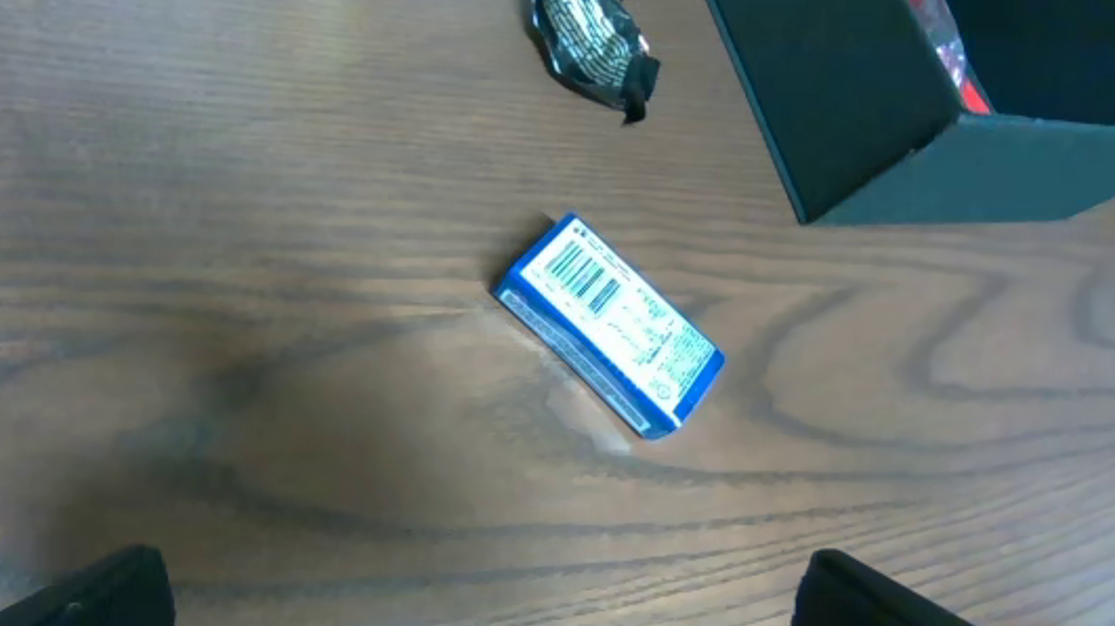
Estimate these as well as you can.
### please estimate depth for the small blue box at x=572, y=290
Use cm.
22.7

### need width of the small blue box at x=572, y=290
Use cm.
3.9

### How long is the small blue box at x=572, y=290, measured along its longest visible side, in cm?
7.5

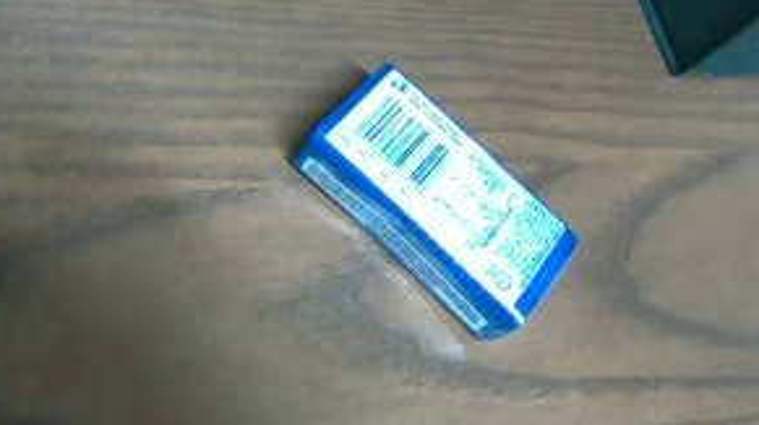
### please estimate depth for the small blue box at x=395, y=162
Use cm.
23.0

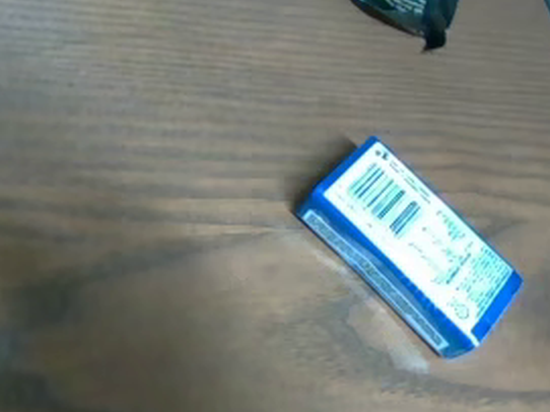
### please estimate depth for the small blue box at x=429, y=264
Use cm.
22.4

